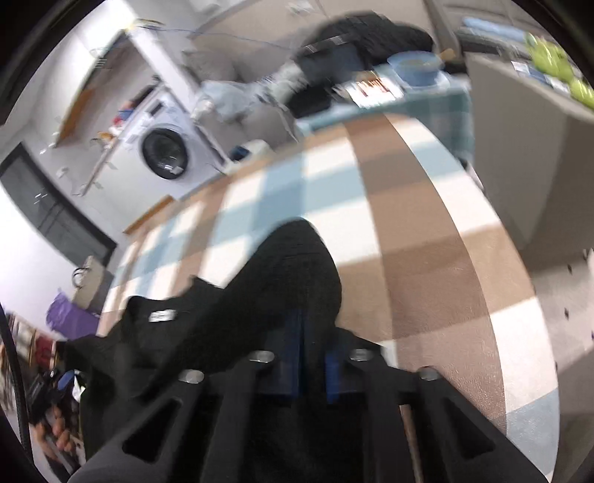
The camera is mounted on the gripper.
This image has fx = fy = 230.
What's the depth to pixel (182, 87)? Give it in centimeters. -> 117.9 centimeters
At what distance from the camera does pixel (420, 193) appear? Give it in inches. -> 7.3 inches
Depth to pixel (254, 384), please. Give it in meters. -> 0.065 meters
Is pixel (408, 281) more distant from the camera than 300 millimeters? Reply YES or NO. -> NO
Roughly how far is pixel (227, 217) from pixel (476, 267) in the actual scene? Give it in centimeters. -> 29.4 centimeters
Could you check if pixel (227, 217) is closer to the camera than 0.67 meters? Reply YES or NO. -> YES
